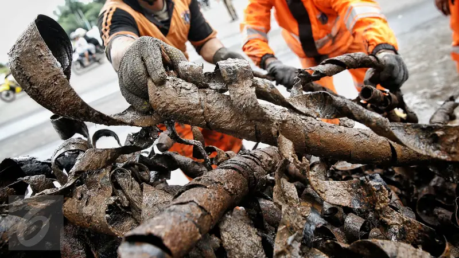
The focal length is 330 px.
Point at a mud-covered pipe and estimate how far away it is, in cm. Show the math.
Pixel: (279, 118)
Edges: (148, 93), (426, 160)
Size in pixels = √((426 − 148)² + (160 − 93)²) = 286 px
Real size ≈ 45.8 cm
Distance = focal length × real size ÷ size in pixels = 330 × 45.8 ÷ 286 = 52.8 cm
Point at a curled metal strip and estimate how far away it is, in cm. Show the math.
Pixel: (53, 75)
Edges: (18, 40), (146, 126)
Size in pixels = √((146 − 18)² + (126 − 40)²) = 154 px
Real size ≈ 23.1 cm
Distance = focal length × real size ÷ size in pixels = 330 × 23.1 ÷ 154 = 49.5 cm
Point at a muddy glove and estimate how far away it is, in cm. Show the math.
Pixel: (140, 71)
Edges: (133, 107), (147, 36)
Size in pixels = √((147 − 133)² + (107 − 36)²) = 72 px
Real size ≈ 11.8 cm
Distance = focal length × real size ÷ size in pixels = 330 × 11.8 ÷ 72 = 54.1 cm
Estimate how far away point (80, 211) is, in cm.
52.7
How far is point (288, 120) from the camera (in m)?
0.530
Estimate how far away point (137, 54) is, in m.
0.547
